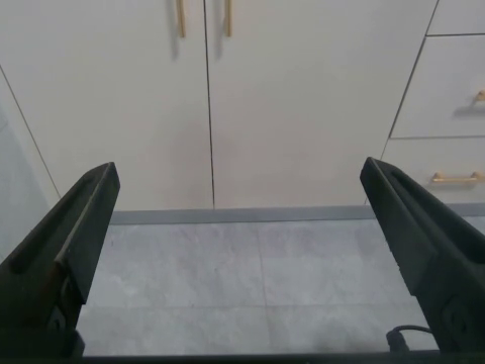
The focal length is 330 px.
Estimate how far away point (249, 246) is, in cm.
92.0
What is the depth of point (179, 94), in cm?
65.8
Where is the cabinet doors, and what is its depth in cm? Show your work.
Pixel: (197, 91)
Opposite edges: (20, 106), (207, 100)
Size in pixels = √((207 - 20)² + (106 - 100)²) = 187 px
True size ≈ 38.4 cm
Depth = focal length × true size / size in pixels = 330 × 38.4 / 187 = 67.8 cm
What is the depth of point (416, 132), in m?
0.724
